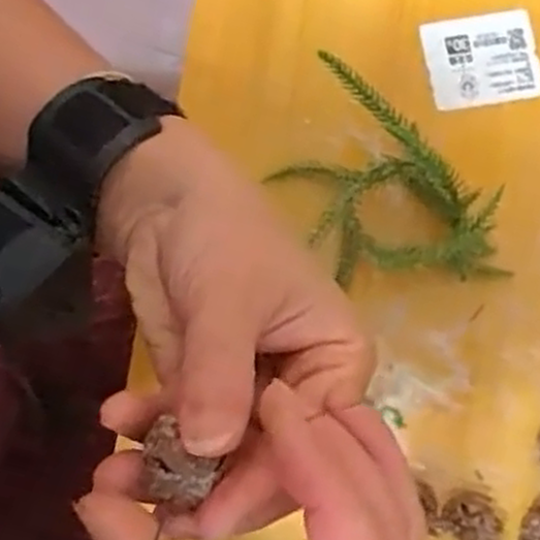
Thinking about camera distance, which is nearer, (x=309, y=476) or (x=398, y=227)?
(x=309, y=476)

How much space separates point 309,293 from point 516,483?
8.06 inches

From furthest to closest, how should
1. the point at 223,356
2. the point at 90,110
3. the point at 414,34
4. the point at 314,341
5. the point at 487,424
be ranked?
the point at 414,34, the point at 487,424, the point at 90,110, the point at 314,341, the point at 223,356

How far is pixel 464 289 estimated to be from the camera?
0.400 m

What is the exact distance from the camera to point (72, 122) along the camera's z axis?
27.8 cm

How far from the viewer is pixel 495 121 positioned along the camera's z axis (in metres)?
0.418

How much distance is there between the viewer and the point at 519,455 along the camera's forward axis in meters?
0.387

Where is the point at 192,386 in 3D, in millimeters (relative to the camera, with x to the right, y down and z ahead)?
(-19, 29, 203)

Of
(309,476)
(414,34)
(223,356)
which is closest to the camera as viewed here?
(309,476)

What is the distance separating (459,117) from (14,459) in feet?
1.003

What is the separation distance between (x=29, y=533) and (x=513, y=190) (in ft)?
1.036

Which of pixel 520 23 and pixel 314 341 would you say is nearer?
pixel 314 341

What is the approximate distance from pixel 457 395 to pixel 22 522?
0.805 feet

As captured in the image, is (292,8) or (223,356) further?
(292,8)

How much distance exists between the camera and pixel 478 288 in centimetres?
40.0

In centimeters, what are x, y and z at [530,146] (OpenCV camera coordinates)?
(13.4, -6.4, 41.5)

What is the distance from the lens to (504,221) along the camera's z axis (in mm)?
406

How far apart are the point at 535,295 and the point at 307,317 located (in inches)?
7.98

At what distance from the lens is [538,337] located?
0.396 m

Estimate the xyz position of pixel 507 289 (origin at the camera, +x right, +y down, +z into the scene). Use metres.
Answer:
(0.118, 0.010, 0.400)

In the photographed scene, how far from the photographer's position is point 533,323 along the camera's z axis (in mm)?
397

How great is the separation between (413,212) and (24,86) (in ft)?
0.643

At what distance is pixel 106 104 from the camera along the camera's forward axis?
0.281 metres
